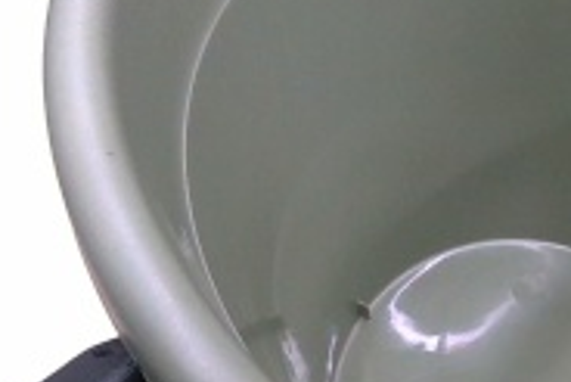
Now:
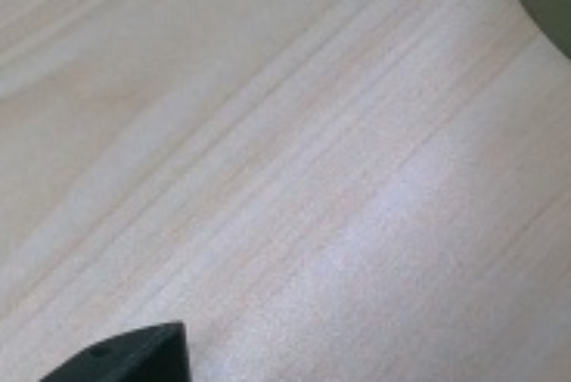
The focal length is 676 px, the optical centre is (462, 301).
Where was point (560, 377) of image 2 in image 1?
out of view
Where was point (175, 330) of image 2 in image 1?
on the gripper
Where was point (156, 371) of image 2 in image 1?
on the gripper
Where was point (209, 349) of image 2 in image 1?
out of view
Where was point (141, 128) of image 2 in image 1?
out of view
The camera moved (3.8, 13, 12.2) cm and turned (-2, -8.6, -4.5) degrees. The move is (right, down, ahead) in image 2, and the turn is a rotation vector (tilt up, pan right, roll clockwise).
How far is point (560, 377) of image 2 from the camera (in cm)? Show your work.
Same point in image 1: out of view, so can't triangulate
Estimated depth ≈ 10.5 cm
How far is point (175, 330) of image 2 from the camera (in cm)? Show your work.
Same point in image 1: it moves with the camera, so can't triangulate
Estimated depth ≈ 8.0 cm
